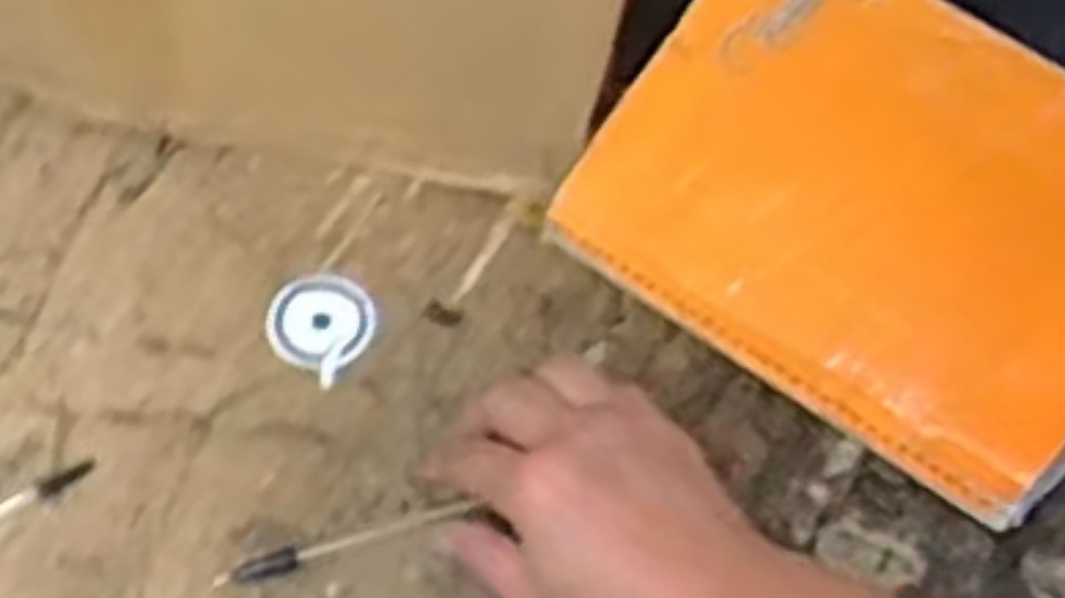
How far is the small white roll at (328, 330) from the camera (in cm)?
58.9
